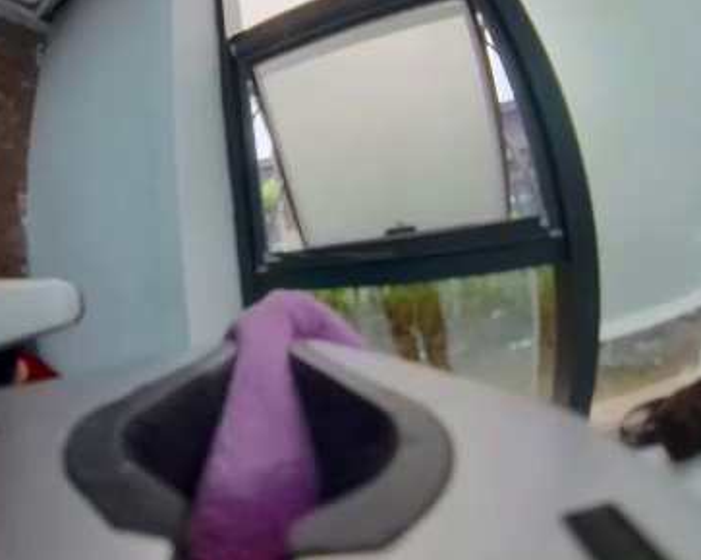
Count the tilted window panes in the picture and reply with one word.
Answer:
One
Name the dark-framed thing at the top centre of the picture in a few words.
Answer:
A partly open window
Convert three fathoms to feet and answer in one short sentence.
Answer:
Three fathoms equal 18 feet.
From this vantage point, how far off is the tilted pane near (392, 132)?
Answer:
92.9 cm.
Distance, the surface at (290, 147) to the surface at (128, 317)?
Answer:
80.6 cm.
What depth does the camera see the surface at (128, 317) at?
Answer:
66.5 cm.
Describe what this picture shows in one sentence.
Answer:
A gripper with dark grey jaws and a soft purple item between them is in front of a dark-framed window with a tilted upper pane, set in a pale wall.
